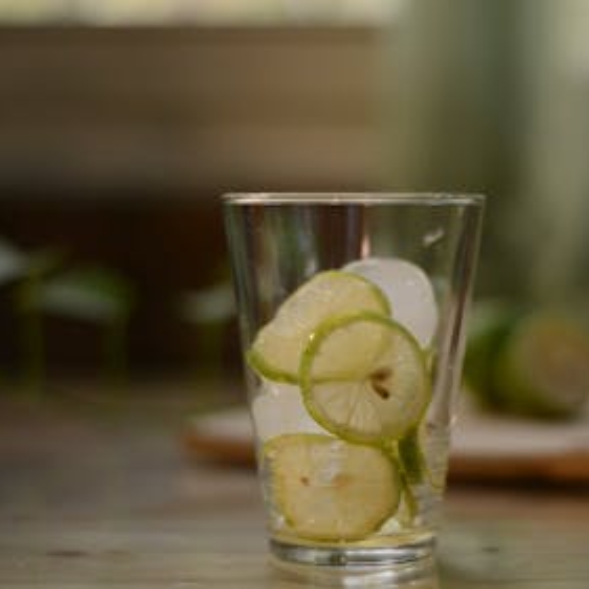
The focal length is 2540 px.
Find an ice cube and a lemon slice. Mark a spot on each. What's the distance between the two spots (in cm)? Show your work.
Ice cube: pixel (403, 294), depth ≈ 84.7 cm
Lemon slice: pixel (309, 317), depth ≈ 83.4 cm
Difference in the image plane ≈ 3.2 cm
Depth difference = 84.7 - 83.4 = 1.3 cm
Total distance = sqrt(difference in the image plane^2 + depth difference^2) = sqrt(3.2^2 + 1.3^2) = 3.5 cm
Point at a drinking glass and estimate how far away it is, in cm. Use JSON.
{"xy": [353, 365], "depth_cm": 81.9}
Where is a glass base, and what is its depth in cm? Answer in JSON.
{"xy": [353, 554], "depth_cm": 84.2}
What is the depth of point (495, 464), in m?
1.084
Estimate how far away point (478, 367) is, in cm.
125.0
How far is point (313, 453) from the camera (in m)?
0.837
